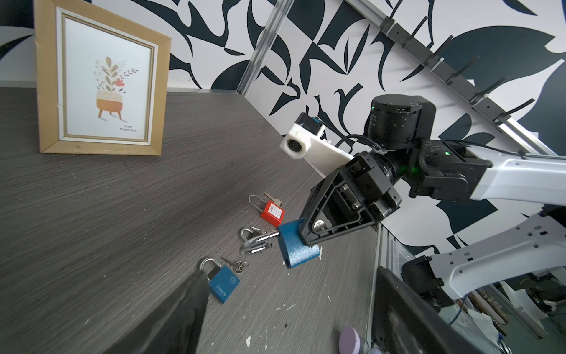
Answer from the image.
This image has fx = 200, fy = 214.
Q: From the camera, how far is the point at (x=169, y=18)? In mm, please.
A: 461 millimeters.
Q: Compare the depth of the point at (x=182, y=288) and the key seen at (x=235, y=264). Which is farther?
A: The key seen at (x=235, y=264).
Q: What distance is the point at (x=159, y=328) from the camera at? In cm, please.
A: 6.7 centimeters.
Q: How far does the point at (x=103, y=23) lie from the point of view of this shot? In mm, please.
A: 274 millimeters.
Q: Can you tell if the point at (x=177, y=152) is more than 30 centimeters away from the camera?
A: Yes.
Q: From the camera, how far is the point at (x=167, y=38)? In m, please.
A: 0.325 meters.
